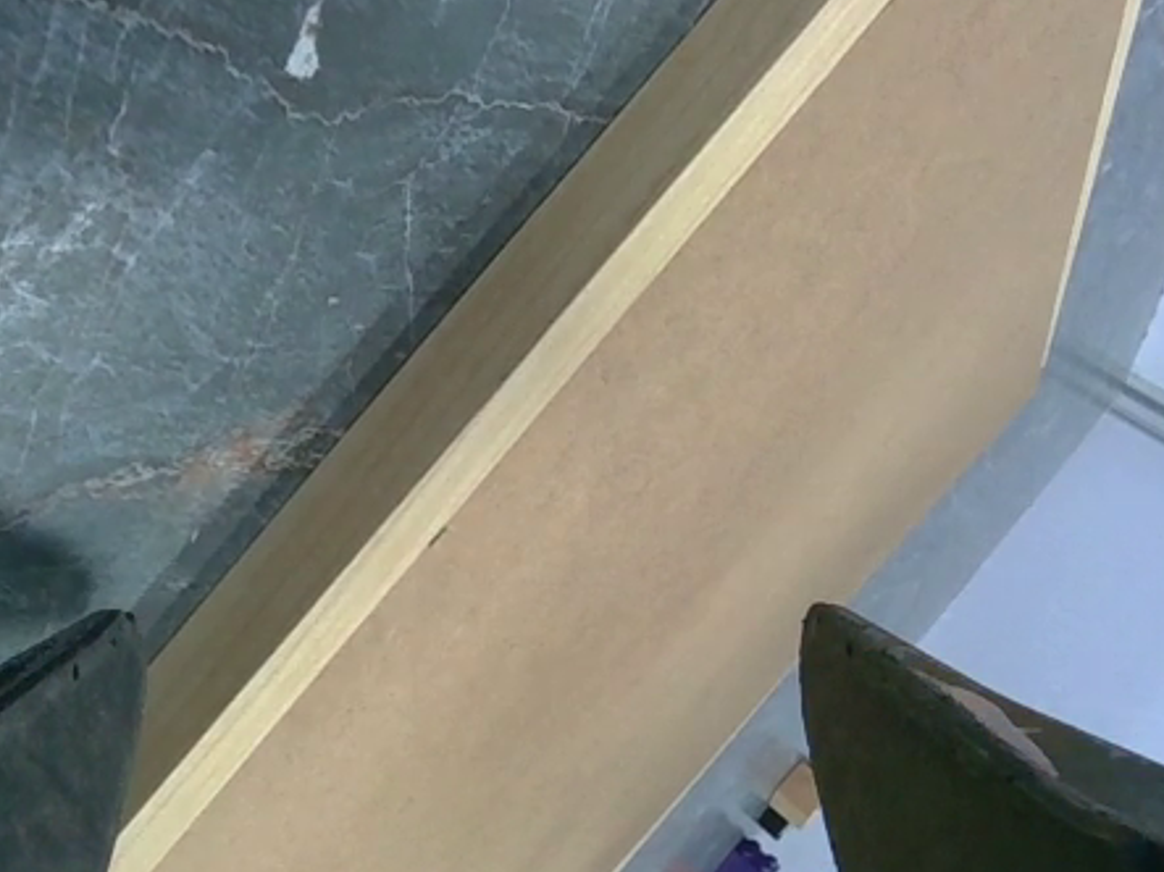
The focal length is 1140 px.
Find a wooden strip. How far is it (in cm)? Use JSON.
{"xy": [419, 450], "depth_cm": 16.7}
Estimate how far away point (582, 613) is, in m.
0.264
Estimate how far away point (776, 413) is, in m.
0.278
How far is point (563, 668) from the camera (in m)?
0.281
